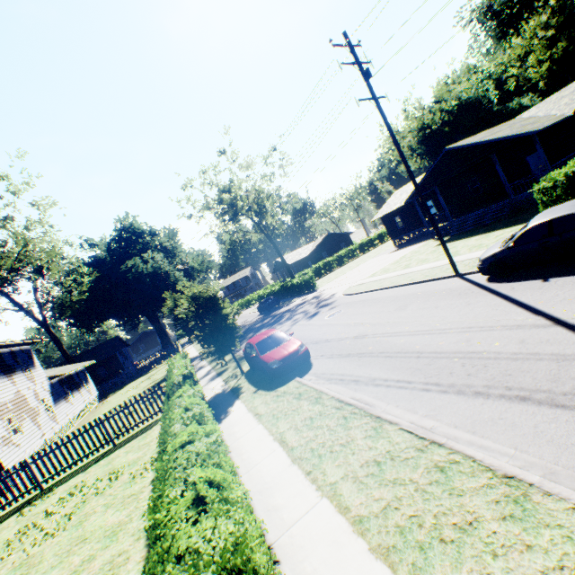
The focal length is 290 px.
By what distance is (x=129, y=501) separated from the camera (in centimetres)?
818

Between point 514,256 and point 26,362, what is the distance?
32.0 metres

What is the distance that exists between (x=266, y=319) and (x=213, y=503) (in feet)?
92.0

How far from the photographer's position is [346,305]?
18984 millimetres

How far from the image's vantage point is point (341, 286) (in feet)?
91.4

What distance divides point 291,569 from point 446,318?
814cm

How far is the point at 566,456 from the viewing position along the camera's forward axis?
3.79 metres

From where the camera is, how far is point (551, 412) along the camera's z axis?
4492 millimetres

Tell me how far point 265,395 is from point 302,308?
1616 cm

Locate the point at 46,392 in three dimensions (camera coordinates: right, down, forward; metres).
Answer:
(-19.57, 8.49, 23.33)

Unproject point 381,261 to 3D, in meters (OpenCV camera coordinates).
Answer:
(10.07, -2.75, 30.84)

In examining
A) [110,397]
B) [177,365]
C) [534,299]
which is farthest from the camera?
[110,397]

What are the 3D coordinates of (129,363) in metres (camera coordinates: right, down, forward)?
(-25.43, 12.25, 46.38)

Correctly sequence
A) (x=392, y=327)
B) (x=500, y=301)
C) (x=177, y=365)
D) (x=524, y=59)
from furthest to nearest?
(x=524, y=59) > (x=177, y=365) > (x=392, y=327) > (x=500, y=301)

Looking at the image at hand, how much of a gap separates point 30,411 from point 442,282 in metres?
27.6

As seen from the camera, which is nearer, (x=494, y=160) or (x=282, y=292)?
(x=494, y=160)

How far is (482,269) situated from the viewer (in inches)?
433

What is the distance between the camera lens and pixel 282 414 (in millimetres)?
8484

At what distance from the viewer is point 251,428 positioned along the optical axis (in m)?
8.66

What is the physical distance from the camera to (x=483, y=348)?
22.8ft

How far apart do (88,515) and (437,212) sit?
3543 cm

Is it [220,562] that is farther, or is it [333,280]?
[333,280]

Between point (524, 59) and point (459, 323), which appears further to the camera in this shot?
point (524, 59)
